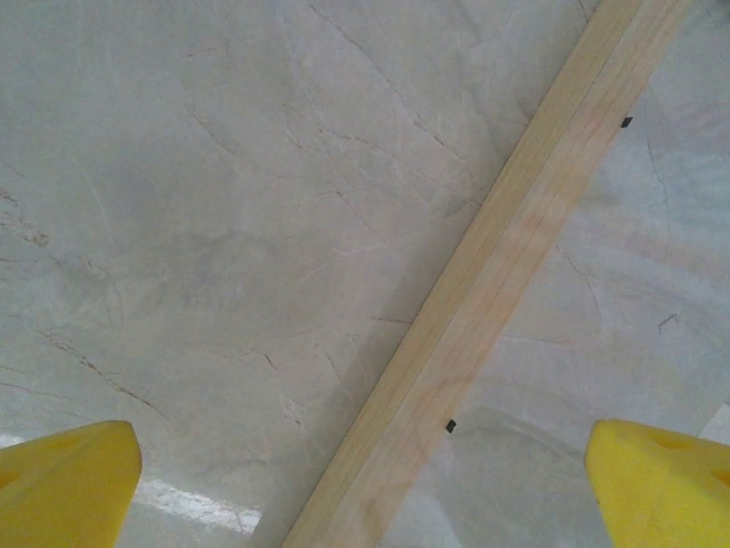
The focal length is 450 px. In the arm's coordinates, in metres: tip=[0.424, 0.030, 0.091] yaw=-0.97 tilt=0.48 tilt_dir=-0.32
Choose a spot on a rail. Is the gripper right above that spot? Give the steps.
Rail: pixel (503, 264)
Spot straight below the gripper: (283, 345)
Offset right in the image ≈ 0.071 m
Offset up in the image ≈ 0.028 m
Image right, in the arm's axes = (cos(yaw), sin(yaw)) = (cos(-0.97), sin(-0.97)) = (0.565, -0.825)
Image up, in the arm's axes = (-sin(yaw), cos(yaw)) = (0.825, 0.565)
Move = offset right × image right + offset up × image up = 0.071 × (0.565, -0.825) + 0.028 × (0.825, 0.565) = (0.063, -0.043) m
Target = tip + move = (0.424, 0.030) + (0.063, -0.043) = (0.487, -0.013) m
Length of the move = √(0.063² + (-0.043)²) = 0.076 m
Lined up (within 0.02 m)? 0.076 ≥ 0.02, so no
